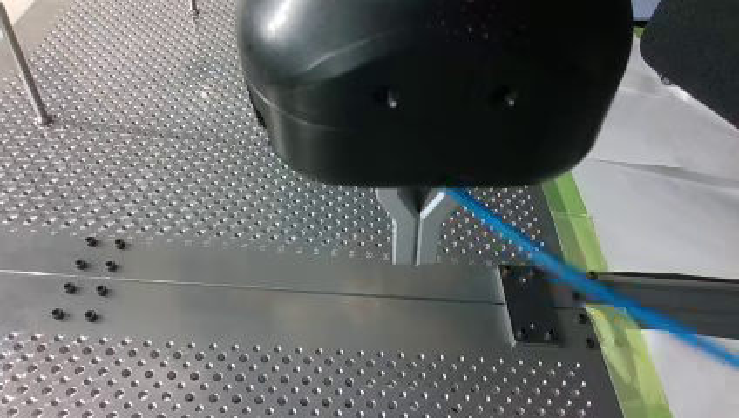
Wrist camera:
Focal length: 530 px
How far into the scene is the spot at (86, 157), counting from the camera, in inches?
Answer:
25.5 inches.
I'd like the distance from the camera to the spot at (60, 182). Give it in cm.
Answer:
61.7 centimetres.
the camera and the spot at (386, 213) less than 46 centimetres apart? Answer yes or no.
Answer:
No.
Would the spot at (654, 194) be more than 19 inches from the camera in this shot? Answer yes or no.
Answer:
Yes.
